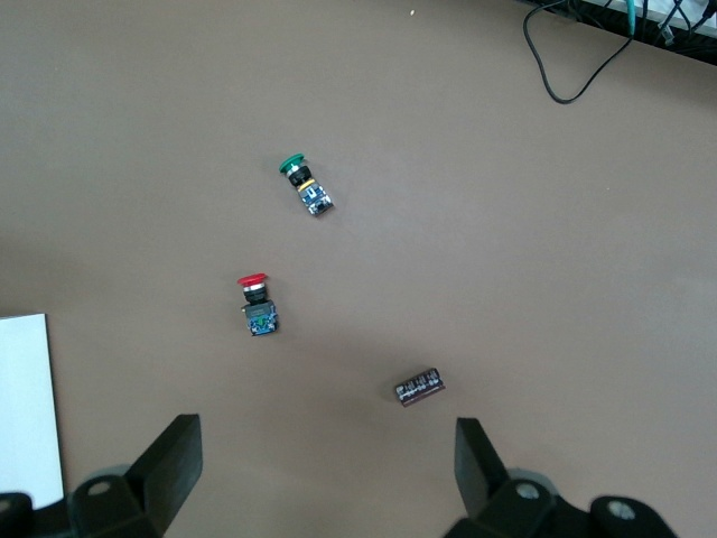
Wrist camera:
The surface at (160,333) lies at a distance from the surface at (389,304) of about thirty-two centimetres.
Seen from the camera, the surface at (259,407) lies at a depth of sixty centimetres.
The depth at the surface at (389,304) is fifty-nine centimetres.
The surface at (605,302) is at a depth of fifty-eight centimetres.
The z-distance from the camera to the surface at (655,230) is fifty-eight centimetres.
